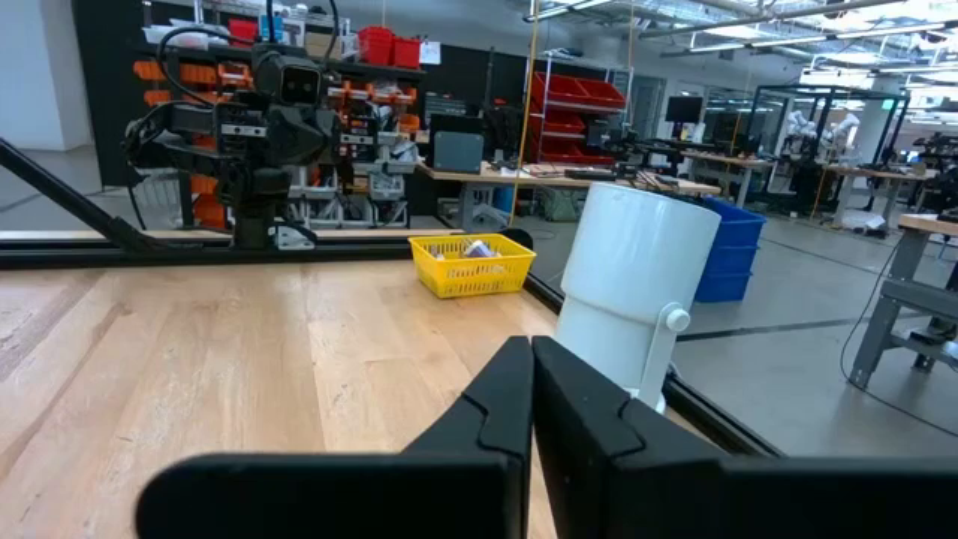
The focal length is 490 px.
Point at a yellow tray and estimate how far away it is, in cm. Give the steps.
Pixel: (460, 276)
Endpoints: (416, 267), (530, 262)
Size in pixels = sqrt((530 - 416)^2 + (267 - 262)^2) = 114 px
Real size ≈ 15.9 cm
Depth = focal length * real size / size in pixels = 490 * 15.9 / 114 = 68.3 cm
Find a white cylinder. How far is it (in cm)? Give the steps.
Pixel: (647, 232)
Endpoints: (564, 271), (687, 309)
Size in pixels = sqrt((687 - 564)^2 + (309 - 271)^2) = 129 px
Real size ≈ 9.9 cm
Depth = focal length * real size / size in pixels = 490 * 9.9 / 129 = 37.6 cm
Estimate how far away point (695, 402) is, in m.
0.44
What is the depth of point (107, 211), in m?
0.63
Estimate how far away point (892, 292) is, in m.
2.16
